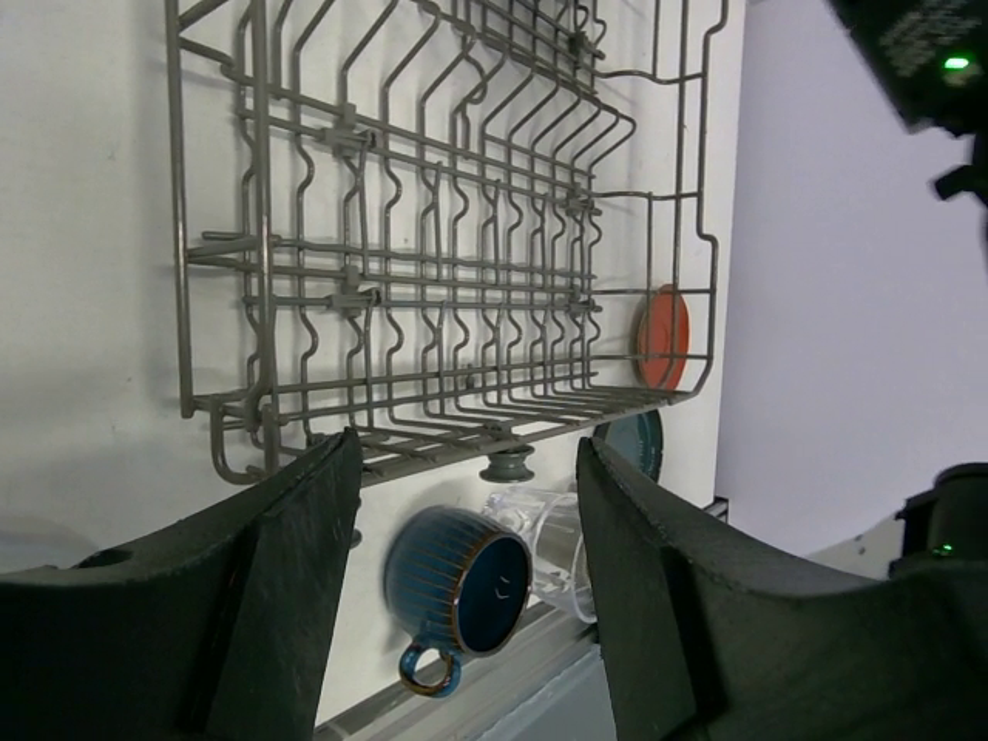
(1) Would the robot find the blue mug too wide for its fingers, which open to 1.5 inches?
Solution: Yes
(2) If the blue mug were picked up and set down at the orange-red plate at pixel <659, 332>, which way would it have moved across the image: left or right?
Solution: right
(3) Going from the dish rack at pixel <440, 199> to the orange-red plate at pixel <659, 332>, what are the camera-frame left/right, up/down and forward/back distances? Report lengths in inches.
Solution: right 8.2, down 2.6, forward 10.0
